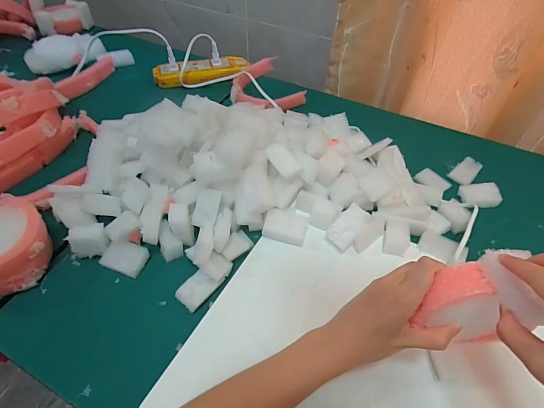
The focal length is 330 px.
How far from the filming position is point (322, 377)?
0.267m

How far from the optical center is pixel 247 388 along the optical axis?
0.265 metres

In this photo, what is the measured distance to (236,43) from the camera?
2.607 ft

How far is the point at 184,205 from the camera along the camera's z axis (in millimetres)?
386

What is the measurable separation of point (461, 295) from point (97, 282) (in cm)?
36.2

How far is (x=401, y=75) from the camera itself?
2.091 feet

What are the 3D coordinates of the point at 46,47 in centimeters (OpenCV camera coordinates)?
(-44.2, -30.6, 64.6)

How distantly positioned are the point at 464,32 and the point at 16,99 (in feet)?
2.045

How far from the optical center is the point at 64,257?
0.393 meters

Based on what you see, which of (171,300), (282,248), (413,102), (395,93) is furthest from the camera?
(395,93)

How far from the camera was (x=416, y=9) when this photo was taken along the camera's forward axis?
0.561 m

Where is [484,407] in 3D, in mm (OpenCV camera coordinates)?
(189, 181, 294)

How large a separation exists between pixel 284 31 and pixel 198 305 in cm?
63.3

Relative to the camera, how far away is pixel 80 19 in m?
0.757

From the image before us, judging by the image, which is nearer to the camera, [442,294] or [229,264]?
[442,294]

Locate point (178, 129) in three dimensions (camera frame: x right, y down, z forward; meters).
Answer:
(-0.102, -0.082, 0.363)

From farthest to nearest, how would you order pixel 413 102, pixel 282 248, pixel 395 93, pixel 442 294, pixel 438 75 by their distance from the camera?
pixel 395 93 > pixel 413 102 > pixel 438 75 > pixel 282 248 > pixel 442 294

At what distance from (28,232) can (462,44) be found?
0.603 m

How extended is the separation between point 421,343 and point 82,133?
21.63 inches

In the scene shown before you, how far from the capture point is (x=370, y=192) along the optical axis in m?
0.402

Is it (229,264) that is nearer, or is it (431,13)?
(229,264)

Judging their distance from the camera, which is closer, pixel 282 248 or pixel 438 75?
pixel 282 248

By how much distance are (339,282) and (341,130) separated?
9.19 inches
